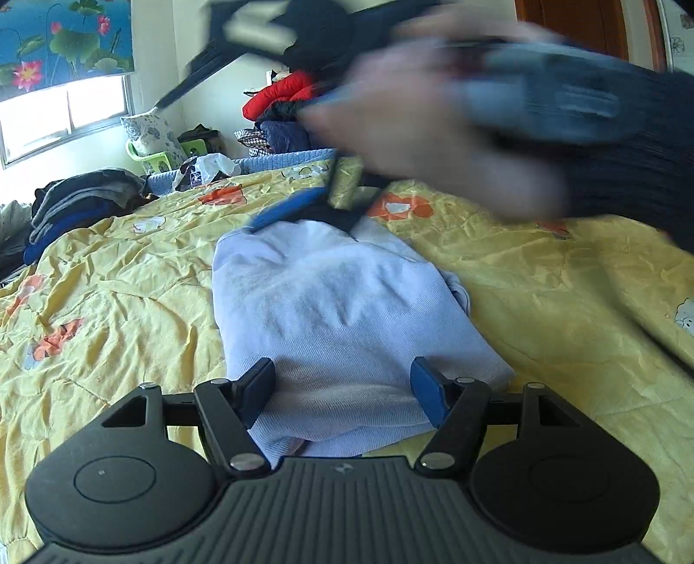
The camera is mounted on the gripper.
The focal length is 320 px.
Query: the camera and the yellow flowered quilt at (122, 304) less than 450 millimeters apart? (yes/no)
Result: Yes
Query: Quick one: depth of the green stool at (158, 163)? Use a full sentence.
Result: The z-distance from the camera to the green stool at (158, 163) is 1668 millimeters.
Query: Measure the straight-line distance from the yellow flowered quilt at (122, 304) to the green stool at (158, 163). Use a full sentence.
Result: A straight line from the yellow flowered quilt at (122, 304) to the green stool at (158, 163) would be 1849 millimeters long.
